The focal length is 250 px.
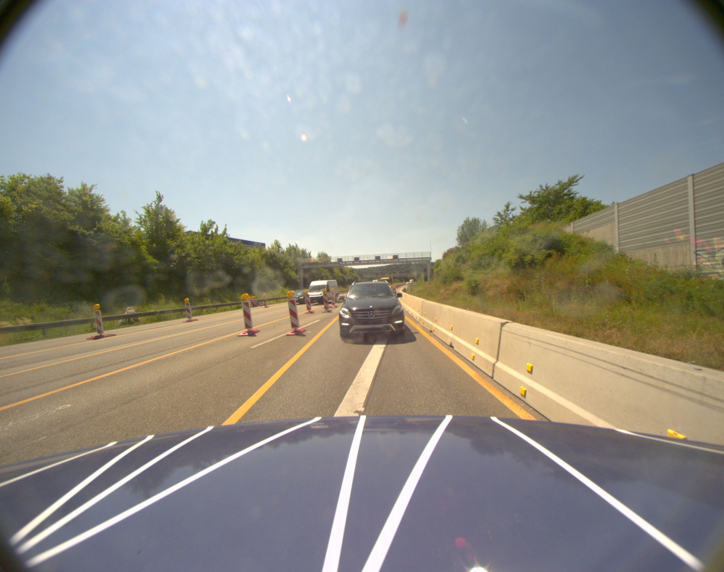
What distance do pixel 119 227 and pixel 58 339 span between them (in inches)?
727

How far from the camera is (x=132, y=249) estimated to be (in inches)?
899

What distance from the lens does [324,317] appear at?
14.9 metres

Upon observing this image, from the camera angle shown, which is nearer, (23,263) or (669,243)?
(669,243)

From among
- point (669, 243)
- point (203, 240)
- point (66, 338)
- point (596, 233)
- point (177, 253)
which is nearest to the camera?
point (669, 243)

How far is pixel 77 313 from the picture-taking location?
56.4 feet

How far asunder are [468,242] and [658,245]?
32468 mm

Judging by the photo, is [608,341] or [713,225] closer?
[608,341]

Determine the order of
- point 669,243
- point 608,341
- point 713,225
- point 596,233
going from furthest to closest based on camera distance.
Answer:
point 596,233 > point 669,243 > point 713,225 > point 608,341

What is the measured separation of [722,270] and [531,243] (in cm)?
766

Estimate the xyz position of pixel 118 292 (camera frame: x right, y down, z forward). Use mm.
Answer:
(-20779, 285, 21600)

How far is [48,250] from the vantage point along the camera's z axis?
1891cm

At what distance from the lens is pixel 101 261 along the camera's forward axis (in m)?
20.7

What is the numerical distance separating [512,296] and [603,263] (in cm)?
498

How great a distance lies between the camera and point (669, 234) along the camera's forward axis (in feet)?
40.0

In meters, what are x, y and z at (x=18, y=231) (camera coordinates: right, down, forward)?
(-23.86, -3.96, 17.56)

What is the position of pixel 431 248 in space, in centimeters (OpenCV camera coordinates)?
(1279, -761, 4785)

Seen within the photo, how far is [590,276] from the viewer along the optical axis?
11.9 metres

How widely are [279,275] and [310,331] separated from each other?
45.5 meters

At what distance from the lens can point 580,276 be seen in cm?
1198

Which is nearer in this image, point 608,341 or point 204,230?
point 608,341

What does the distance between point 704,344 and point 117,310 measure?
96.7ft

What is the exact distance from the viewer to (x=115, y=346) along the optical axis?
9634mm
